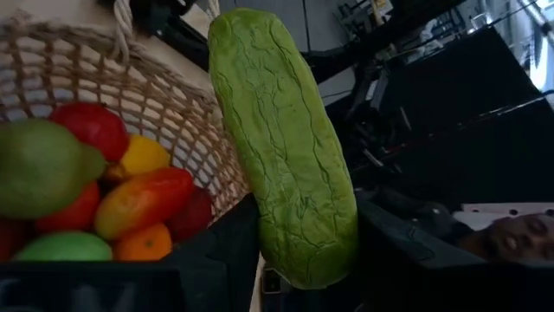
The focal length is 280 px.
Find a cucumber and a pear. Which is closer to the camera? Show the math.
Cucumber: pixel (275, 120), depth ~ 9.3 cm
Pear: pixel (50, 165), depth ~ 21.1 cm
Compare the depths: 9.3 < 21.1
Closer: cucumber
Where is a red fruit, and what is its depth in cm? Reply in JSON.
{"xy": [95, 125], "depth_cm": 28.9}
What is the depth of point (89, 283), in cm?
3.3
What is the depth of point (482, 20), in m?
3.269
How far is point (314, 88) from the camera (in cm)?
9.5
